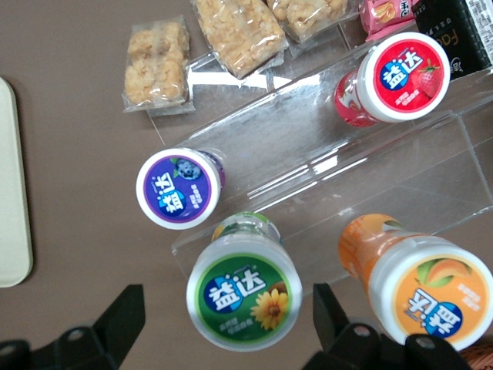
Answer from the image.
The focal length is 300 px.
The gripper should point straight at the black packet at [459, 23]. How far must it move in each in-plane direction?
right: 6.4 inches, up: 6.4 inches

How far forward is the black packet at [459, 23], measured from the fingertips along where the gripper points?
about 3.2 inches

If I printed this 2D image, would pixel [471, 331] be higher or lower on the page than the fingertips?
lower

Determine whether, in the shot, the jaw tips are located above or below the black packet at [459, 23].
below

